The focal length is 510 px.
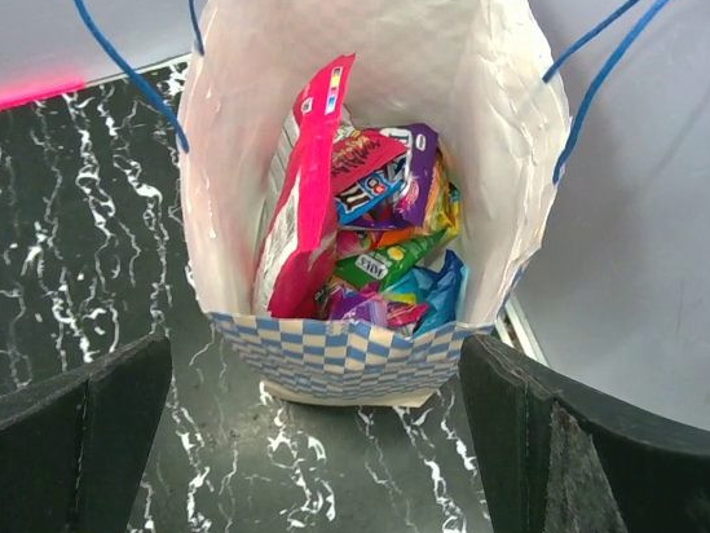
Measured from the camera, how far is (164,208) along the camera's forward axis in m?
0.576

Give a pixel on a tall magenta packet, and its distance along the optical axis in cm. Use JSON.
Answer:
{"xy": [304, 205], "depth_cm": 29.2}

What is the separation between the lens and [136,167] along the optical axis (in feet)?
1.957

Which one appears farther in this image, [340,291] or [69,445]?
[340,291]

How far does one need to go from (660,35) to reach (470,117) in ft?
0.528

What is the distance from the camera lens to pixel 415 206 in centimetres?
46.0

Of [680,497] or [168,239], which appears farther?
[168,239]

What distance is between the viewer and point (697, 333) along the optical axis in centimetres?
32.0

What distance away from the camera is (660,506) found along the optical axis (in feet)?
0.194

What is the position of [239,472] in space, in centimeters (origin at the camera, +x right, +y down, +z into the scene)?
(-11.0, 19.6, 47.3)

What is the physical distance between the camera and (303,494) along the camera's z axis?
46.7cm

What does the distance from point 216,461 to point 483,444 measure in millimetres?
412

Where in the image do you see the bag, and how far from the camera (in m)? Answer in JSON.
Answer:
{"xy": [343, 358], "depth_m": 0.277}

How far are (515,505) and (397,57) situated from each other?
0.397m

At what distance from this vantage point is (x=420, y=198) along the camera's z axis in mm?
465

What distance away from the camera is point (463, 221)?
1.592ft

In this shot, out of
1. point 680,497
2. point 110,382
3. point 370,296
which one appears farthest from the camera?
point 370,296

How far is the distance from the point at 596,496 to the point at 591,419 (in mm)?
11

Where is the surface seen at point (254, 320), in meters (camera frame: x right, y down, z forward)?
(-0.049, 0.026, 0.248)
